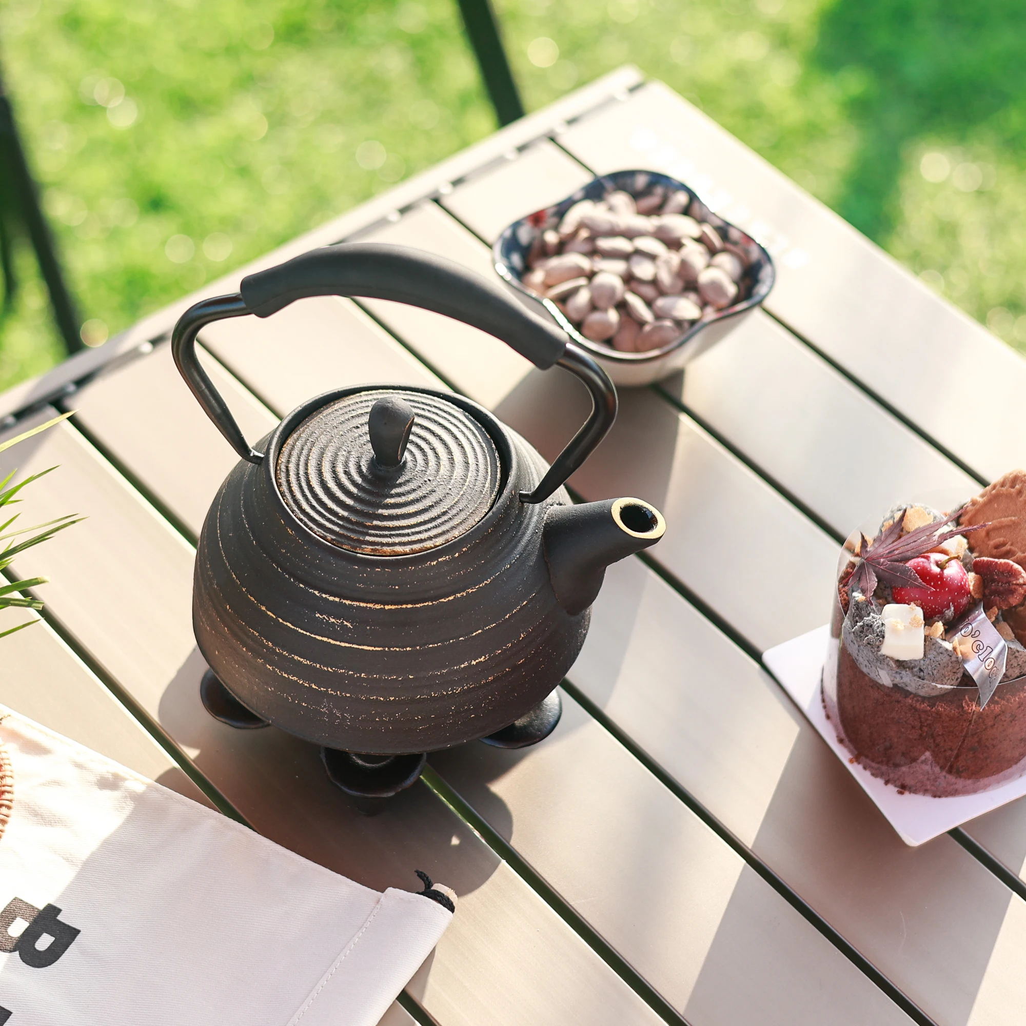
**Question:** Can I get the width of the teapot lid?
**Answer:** Around 8.2 cm.

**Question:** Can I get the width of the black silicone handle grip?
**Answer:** Around 1.7 cm.

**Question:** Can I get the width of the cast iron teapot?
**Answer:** Around 16.7 cm.

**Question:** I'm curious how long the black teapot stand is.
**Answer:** Around 13.9 cm.

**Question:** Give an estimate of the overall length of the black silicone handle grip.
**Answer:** Around 11.3 cm.

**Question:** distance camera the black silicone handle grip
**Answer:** Around 58.9 cm.

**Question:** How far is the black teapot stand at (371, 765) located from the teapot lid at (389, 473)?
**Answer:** Around 13.8 cm.

